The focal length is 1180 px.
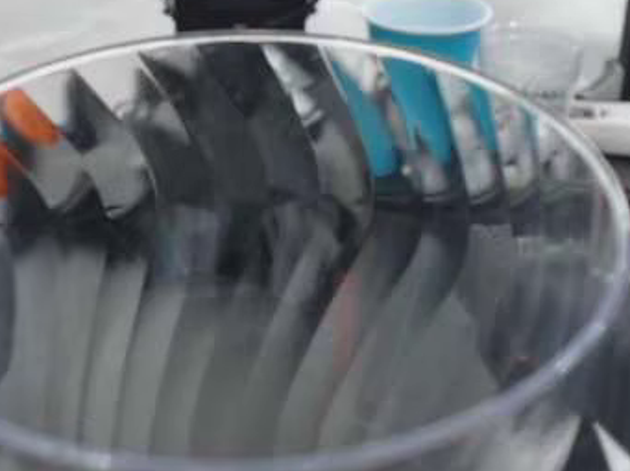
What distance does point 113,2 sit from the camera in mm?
968

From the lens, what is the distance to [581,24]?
3.344 ft

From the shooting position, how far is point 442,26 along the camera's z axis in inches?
33.83

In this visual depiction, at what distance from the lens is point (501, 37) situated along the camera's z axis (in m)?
0.858

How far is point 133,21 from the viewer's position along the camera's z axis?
974 millimetres

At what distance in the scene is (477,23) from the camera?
0.842 meters

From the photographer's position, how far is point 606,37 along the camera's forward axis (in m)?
1.027
